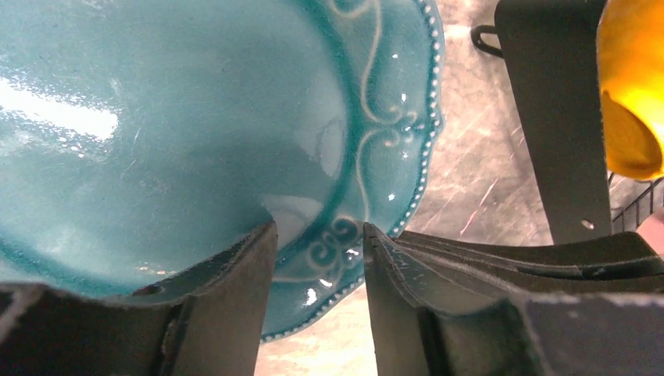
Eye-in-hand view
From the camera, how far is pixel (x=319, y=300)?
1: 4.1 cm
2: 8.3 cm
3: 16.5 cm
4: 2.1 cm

3: 16.5 cm

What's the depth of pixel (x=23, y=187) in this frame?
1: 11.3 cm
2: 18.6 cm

1: 11.3 cm

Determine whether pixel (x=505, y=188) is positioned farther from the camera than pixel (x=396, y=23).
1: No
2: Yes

2: Yes

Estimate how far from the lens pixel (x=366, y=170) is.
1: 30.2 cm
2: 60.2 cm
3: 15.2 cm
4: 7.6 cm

3: 15.2 cm

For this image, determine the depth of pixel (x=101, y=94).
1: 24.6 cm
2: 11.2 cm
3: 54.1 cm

2: 11.2 cm

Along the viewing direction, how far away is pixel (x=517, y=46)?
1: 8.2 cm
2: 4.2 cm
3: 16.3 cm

3: 16.3 cm

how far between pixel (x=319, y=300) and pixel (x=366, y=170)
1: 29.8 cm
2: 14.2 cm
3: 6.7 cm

3: 6.7 cm

